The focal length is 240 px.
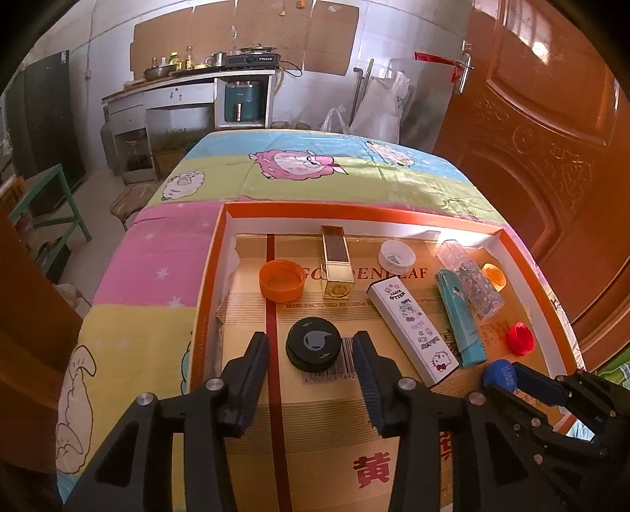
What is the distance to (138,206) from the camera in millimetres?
808

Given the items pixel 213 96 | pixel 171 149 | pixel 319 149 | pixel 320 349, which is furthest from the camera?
pixel 171 149

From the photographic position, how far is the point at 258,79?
1.069 m

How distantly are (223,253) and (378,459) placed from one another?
0.538ft

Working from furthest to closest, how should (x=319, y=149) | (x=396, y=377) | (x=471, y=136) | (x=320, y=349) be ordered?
1. (x=471, y=136)
2. (x=319, y=149)
3. (x=320, y=349)
4. (x=396, y=377)

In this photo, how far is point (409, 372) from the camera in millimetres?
130

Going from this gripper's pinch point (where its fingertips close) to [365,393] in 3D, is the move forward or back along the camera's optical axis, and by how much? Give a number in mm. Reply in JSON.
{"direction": "back", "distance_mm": 37}

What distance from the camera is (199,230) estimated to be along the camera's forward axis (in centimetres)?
19.5

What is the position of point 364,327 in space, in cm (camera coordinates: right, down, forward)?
(3.2, 3.2, 14.7)

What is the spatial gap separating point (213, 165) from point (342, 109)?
3.826 feet

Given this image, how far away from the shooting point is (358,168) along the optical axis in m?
0.316

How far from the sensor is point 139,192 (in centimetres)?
86.1

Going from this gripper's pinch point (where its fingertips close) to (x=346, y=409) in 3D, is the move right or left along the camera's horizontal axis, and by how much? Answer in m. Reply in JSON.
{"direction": "right", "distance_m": 0.018}

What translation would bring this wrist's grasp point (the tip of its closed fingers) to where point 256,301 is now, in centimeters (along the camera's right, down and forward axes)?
(-3.6, -1.8, 2.1)

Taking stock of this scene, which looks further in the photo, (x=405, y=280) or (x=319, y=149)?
(x=319, y=149)

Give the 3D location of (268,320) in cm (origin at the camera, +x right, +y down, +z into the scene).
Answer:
(-2.7, 2.7, 14.2)

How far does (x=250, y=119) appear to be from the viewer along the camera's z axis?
1.278m

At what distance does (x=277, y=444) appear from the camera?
0.098 meters

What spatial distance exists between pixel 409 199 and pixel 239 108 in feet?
4.748

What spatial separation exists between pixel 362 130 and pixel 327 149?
3.525 feet

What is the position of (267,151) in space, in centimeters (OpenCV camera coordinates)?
(-6.8, -18.8, 32.9)

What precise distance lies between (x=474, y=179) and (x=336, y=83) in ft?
4.609

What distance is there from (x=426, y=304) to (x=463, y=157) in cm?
80.3

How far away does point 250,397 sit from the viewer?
0.266 feet

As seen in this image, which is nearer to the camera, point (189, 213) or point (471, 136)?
point (189, 213)

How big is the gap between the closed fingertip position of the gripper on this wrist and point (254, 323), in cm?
3.6
